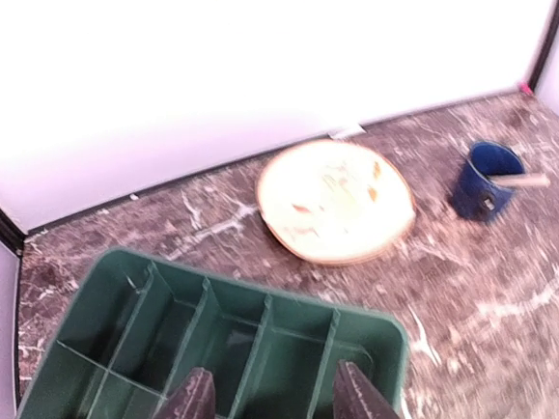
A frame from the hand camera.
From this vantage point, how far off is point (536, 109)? 58.0 centimeters or so.
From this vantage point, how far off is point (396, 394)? 21.8 centimeters or so.
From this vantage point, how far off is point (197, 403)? 7.0 centimeters or so.
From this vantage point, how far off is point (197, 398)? 7.0 centimeters or so.
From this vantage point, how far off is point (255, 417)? 27.6 centimeters or so.
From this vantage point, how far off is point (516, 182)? 34.0 centimeters or so.
